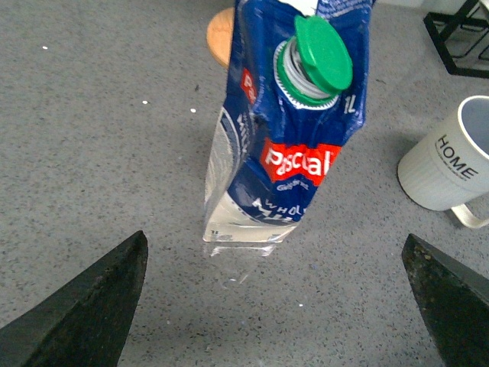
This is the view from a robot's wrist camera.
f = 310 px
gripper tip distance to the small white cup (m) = 0.259
